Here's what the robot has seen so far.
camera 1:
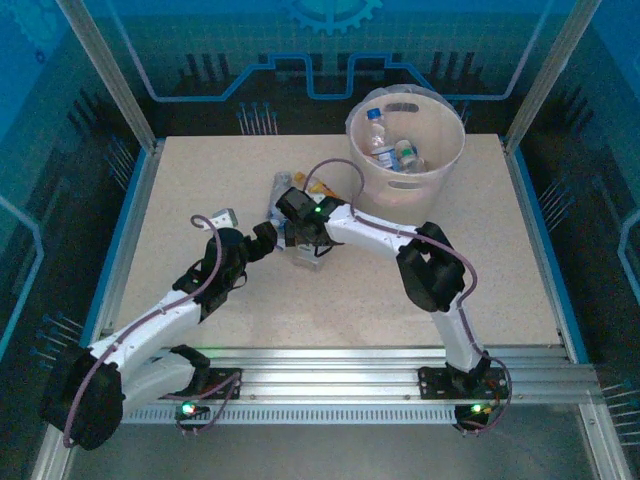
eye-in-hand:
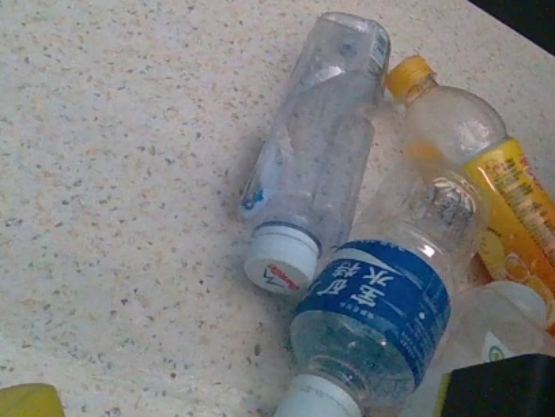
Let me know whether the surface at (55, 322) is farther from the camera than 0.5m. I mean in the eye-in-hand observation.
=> nope
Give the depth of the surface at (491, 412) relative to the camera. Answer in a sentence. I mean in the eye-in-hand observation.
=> The z-distance from the camera to the surface at (491, 412) is 0.150m.
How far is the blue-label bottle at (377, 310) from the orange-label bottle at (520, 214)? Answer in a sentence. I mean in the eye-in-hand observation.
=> Between the blue-label bottle at (377, 310) and the orange-label bottle at (520, 214), the distance is 0.139m.
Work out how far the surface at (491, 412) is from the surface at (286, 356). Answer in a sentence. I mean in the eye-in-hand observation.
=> A string stretched from the surface at (491, 412) to the surface at (286, 356) would measure 0.119m.
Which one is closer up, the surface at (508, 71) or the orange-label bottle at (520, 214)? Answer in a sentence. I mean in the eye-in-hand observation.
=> Of the surface at (508, 71) and the orange-label bottle at (520, 214), the camera is closer to the orange-label bottle at (520, 214).
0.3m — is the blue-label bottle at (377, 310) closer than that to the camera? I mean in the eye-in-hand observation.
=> yep
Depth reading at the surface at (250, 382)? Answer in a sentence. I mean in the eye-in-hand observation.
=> The surface at (250, 382) has a depth from the camera of 0.239m.
